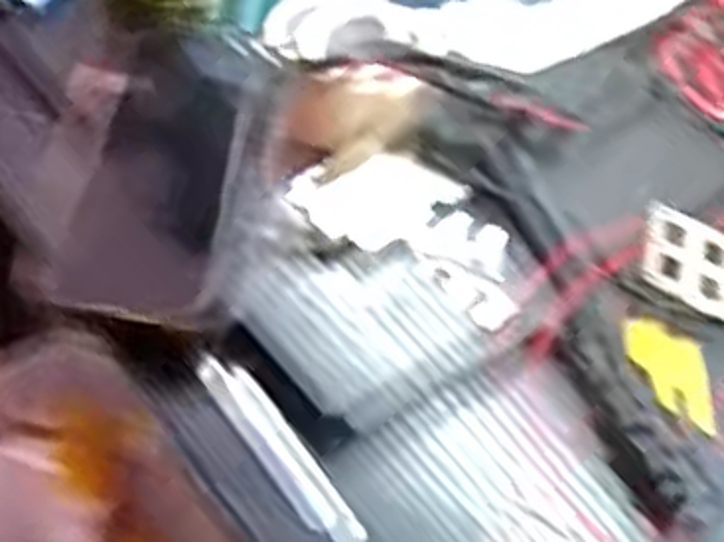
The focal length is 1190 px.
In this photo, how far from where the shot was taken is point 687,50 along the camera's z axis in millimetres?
582

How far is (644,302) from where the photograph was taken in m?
0.505

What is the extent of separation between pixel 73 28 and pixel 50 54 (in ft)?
0.059

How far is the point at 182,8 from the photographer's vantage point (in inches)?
22.10

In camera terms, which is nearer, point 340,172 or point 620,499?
point 620,499

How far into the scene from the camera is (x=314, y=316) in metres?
0.464

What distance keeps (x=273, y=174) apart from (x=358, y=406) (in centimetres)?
11.6

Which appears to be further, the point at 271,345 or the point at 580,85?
the point at 580,85

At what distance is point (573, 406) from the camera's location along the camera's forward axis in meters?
0.497

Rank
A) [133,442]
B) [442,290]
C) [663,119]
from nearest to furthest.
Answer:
1. [442,290]
2. [663,119]
3. [133,442]

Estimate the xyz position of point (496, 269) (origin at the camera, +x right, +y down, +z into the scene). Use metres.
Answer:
(0.055, -0.001, 0.492)

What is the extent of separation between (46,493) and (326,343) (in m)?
0.458

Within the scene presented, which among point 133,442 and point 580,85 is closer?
point 580,85

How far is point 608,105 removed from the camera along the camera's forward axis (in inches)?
21.87

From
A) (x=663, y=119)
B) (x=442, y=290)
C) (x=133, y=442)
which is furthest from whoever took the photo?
(x=133, y=442)

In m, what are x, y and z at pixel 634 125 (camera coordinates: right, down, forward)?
(0.123, -0.066, 0.552)

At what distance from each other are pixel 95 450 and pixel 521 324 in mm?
483

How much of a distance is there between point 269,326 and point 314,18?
15.3cm

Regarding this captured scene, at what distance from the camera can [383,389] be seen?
45.0 cm

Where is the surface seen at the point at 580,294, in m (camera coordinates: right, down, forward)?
(0.086, 0.009, 0.475)

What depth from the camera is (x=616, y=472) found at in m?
0.478

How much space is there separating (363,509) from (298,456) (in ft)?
0.101

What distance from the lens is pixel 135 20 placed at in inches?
21.78
